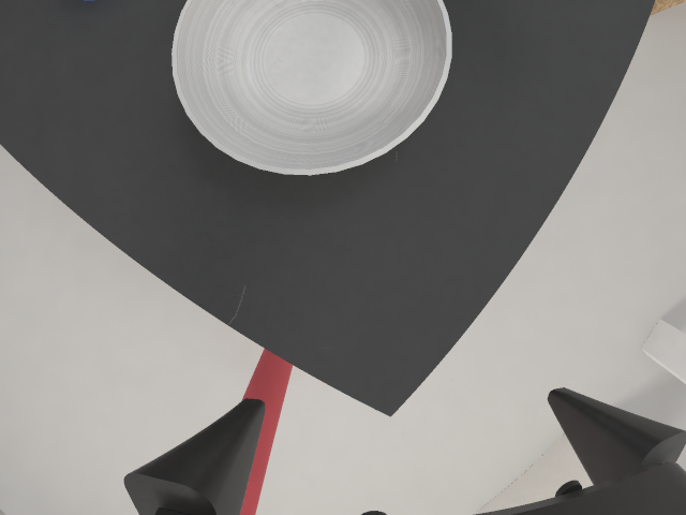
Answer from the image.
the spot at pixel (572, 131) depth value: 207 millimeters
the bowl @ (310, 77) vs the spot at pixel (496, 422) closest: The bowl @ (310, 77)
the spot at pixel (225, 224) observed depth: 227 millimeters
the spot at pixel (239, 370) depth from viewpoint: 1073 millimeters
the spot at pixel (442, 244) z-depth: 229 millimeters
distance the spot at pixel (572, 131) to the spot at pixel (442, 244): 134 millimeters
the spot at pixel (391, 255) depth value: 231 millimeters
